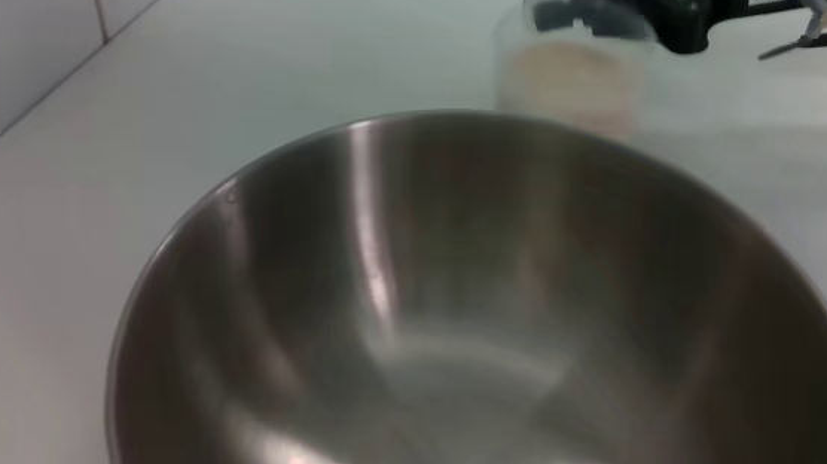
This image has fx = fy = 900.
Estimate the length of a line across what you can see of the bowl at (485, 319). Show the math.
Real span: about 22.8 cm
Edges: (134, 289), (812, 289)
Apparent span = 812 - 134 = 678 px
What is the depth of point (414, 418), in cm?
35.4
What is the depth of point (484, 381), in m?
0.367
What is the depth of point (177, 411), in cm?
31.0
